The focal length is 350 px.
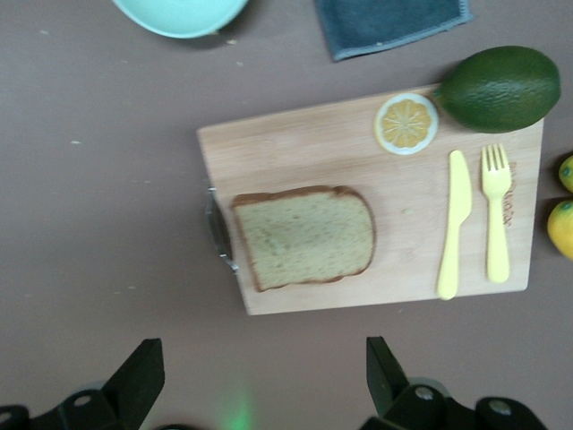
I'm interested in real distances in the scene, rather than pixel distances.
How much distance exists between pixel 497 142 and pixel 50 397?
736 mm

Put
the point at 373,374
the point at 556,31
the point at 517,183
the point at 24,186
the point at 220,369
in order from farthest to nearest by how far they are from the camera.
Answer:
the point at 220,369 → the point at 24,186 → the point at 517,183 → the point at 556,31 → the point at 373,374

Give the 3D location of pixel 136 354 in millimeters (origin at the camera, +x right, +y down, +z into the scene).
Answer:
(-59, 53, 132)

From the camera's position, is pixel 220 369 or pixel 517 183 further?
pixel 220 369

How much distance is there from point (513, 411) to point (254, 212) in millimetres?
299

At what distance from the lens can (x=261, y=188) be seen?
0.377 m

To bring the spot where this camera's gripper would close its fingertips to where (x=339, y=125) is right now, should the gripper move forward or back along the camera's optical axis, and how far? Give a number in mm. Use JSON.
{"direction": "forward", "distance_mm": 178}

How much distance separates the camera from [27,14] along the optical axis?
1.086 feet

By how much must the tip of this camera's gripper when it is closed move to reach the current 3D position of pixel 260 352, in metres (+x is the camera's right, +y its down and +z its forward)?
(-0.029, 0.129, 0.316)

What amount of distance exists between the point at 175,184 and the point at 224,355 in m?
0.256

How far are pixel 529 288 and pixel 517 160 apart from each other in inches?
6.33

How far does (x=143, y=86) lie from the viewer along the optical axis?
0.349 m

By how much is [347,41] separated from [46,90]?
0.312 m

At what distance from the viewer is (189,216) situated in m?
0.405

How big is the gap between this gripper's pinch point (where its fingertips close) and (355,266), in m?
0.237

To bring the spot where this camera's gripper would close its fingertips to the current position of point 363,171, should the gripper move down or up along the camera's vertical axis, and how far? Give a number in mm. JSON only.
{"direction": "up", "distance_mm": 106}

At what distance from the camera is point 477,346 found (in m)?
0.439

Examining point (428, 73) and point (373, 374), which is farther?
point (428, 73)

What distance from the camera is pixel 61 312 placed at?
48.6 centimetres

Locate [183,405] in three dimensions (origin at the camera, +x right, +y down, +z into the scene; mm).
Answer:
(-165, 298, 543)

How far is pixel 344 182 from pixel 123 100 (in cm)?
24.5

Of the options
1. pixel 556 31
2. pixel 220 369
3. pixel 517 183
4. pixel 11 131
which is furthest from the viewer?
pixel 220 369

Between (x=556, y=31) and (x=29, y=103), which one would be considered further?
(x=29, y=103)

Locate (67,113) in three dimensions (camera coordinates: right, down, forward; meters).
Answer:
(-0.236, -0.110, 0.367)

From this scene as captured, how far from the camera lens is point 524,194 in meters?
0.351

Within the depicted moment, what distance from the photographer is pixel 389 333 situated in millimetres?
445

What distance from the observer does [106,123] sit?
1.206 ft
